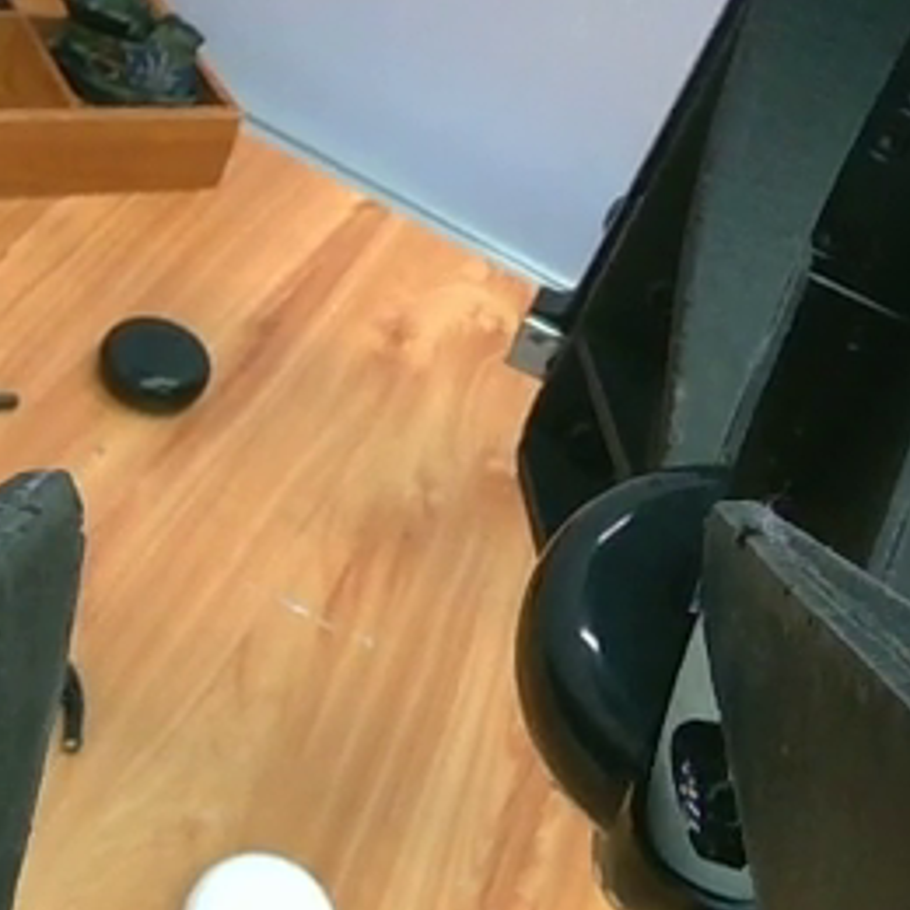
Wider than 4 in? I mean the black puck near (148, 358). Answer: no
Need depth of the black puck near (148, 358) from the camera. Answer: The depth is 59.2 cm.
